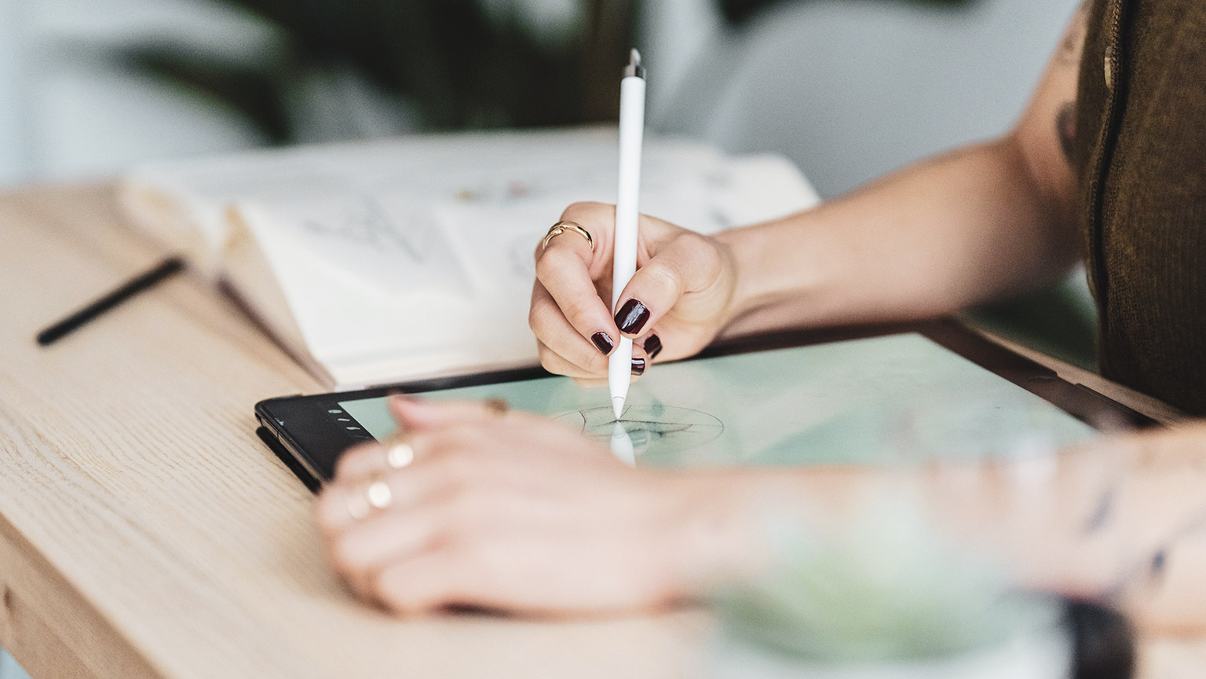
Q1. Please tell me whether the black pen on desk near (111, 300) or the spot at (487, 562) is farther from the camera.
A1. black pen on desk near (111, 300)

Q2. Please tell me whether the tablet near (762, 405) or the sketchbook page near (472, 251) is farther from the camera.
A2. sketchbook page

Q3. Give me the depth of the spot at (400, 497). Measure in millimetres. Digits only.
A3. 434

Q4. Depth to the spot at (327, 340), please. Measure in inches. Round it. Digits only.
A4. 24

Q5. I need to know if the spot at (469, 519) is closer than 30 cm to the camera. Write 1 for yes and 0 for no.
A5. 0

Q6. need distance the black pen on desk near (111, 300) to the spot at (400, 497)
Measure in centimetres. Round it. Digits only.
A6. 30

